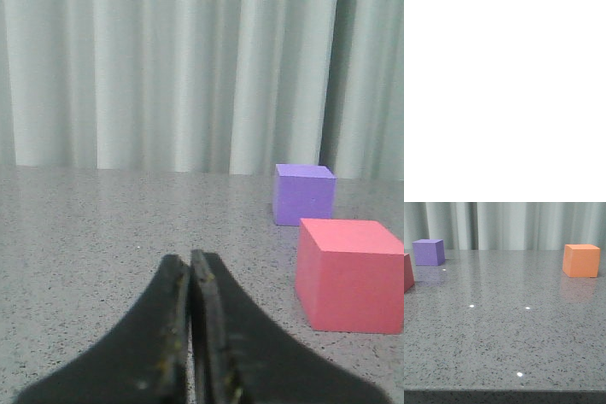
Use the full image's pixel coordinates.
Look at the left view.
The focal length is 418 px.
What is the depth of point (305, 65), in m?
0.672
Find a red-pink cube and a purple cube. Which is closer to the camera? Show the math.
Red-pink cube: pixel (352, 273), depth ~ 27.9 cm
Purple cube: pixel (305, 193), depth ~ 47.0 cm
Depths: 27.9 < 47.0
Answer: red-pink cube
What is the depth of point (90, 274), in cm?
36.0
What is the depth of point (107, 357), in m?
0.067
